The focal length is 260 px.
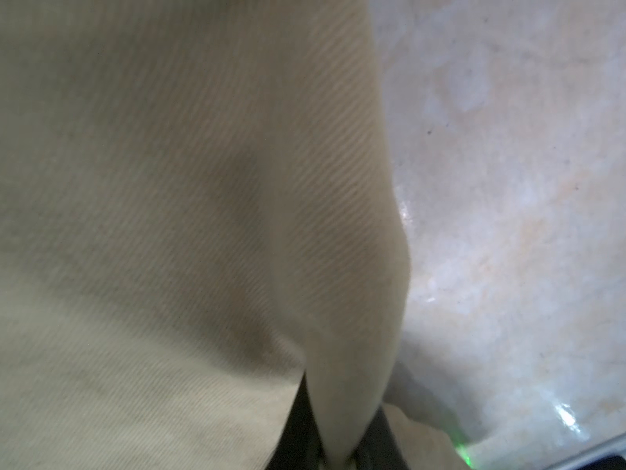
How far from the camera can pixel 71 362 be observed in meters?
0.084

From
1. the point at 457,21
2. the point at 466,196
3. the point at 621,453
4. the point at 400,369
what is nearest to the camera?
the point at 457,21

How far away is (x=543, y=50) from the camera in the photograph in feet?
0.257

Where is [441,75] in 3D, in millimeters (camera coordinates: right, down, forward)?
(40, -46, 79)

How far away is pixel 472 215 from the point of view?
0.320ft

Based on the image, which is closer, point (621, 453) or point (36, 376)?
point (36, 376)

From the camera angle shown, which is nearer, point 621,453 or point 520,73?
point 520,73

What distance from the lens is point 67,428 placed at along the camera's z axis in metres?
0.092

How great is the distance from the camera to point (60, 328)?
0.263 ft

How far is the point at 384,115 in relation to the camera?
0.082m

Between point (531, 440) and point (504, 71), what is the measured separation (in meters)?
0.199

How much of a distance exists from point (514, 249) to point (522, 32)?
2.82 inches

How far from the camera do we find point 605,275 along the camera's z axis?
114 millimetres

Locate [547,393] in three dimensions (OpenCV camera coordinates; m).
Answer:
(0.131, 0.083, 0.142)

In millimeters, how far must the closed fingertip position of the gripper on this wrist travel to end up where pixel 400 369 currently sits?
50

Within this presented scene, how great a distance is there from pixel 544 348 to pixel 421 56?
144 mm

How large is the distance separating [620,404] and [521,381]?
0.079 m

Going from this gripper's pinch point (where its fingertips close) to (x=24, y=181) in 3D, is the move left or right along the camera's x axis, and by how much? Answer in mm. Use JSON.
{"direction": "left", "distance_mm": 75}

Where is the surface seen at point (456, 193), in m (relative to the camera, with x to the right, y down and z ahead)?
(0.053, -0.014, 0.094)

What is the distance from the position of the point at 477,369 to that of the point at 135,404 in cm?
14.9

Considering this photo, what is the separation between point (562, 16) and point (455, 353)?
125 mm

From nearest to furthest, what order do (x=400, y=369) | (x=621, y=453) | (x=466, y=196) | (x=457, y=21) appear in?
(x=457, y=21) → (x=466, y=196) → (x=400, y=369) → (x=621, y=453)

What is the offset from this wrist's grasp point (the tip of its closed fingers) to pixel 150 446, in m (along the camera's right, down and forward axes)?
(-0.066, 0.024, 0.006)

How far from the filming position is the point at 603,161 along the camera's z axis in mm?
93

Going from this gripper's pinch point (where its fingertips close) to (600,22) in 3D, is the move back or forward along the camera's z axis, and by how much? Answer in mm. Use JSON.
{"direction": "back", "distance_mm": 19}

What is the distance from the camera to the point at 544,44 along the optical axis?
7.8cm
